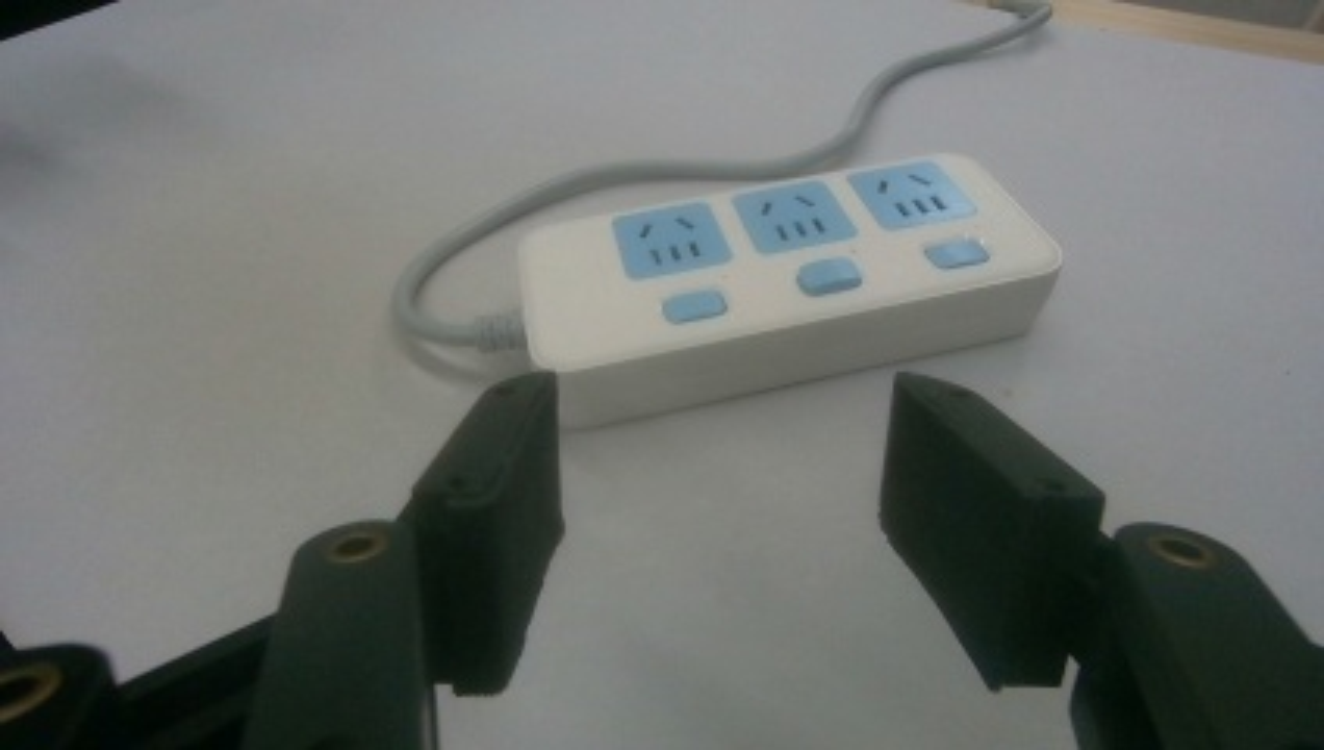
The range from the camera to the power strip at [791, 282] is 8.1 in.
Taking its longest dimension, the power strip at [791, 282] measures about 6.5 in.
